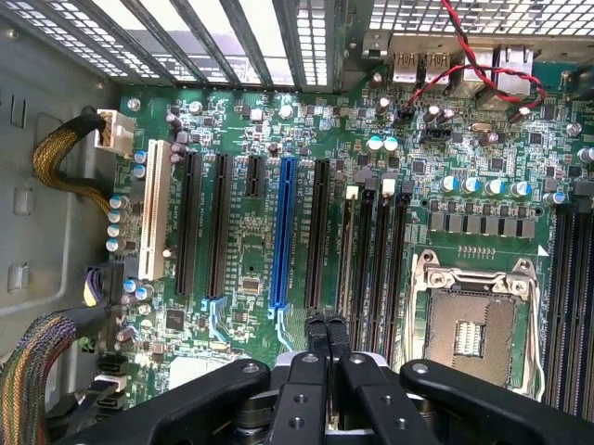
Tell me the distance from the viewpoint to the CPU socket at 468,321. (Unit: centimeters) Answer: 21.5 cm
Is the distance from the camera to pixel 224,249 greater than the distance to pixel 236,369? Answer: yes
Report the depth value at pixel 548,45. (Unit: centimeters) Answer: 18.5 cm
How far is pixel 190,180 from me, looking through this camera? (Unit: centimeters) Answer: 22.3 cm
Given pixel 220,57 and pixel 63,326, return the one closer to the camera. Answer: pixel 63,326
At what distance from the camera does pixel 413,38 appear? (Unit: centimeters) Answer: 18.9 cm
